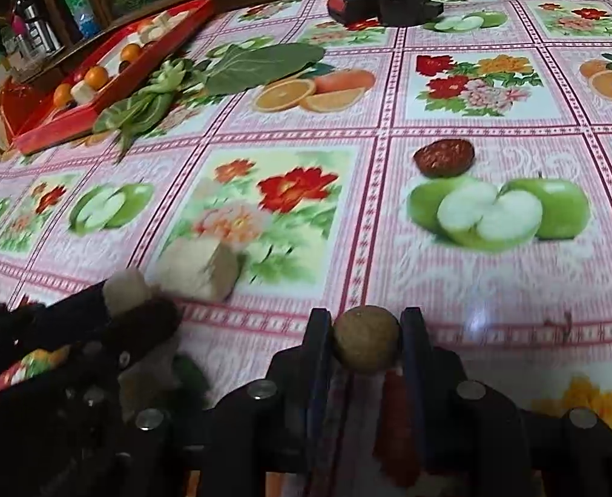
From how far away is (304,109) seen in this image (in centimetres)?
23.9

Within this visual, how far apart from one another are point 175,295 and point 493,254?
0.467 feet

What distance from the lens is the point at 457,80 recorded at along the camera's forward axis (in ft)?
0.726

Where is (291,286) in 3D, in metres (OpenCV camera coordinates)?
(-0.006, 0.016, 0.156)

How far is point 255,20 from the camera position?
40.7cm

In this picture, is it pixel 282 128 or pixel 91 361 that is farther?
pixel 282 128

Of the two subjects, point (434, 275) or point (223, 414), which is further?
point (434, 275)

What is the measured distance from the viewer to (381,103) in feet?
0.731

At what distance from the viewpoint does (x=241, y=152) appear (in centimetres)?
22.5

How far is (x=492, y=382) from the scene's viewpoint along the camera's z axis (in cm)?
10.8

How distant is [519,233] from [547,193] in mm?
30

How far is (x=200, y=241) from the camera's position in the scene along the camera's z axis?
0.498 ft

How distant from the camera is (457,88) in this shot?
215mm

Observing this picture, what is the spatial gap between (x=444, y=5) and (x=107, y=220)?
1.247ft

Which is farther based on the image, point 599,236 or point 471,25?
point 471,25

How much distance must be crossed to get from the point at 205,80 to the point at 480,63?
0.239 metres

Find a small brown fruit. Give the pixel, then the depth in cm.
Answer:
(365,336), 10.3 cm

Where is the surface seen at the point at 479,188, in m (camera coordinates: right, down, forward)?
(0.081, -0.028, 0.160)
